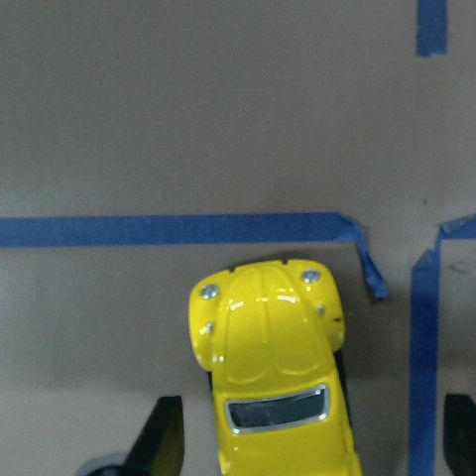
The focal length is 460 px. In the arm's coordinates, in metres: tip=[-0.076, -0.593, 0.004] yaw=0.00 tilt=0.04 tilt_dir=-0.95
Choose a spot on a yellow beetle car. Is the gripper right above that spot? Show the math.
Yellow beetle car: at (269, 376)
Going straight down, the gripper lands at: (315, 404)
Error right in the image: about -0.016 m
Error up in the image: about 0.021 m
Image right, in the arm's axes = (cos(yaw), sin(yaw)) = (cos(0.00), sin(0.00)) = (1.000, 0.000)
Image up, in the arm's axes = (-sin(yaw), cos(yaw)) = (0.000, 1.000)
Move = error right * image right + error up * image up = -0.016 * (1.000, 0.000) + 0.021 * (0.000, 1.000) = (-0.016, 0.021) m
Goal = tip + move = (-0.076, -0.593) + (-0.016, 0.021) = (-0.092, -0.572) m
Length of the move = sqrt((-0.016)^2 + 0.021^2) = 0.026 m
Lined up (within 0.02 m)? 0.026 >= 0.02, so no
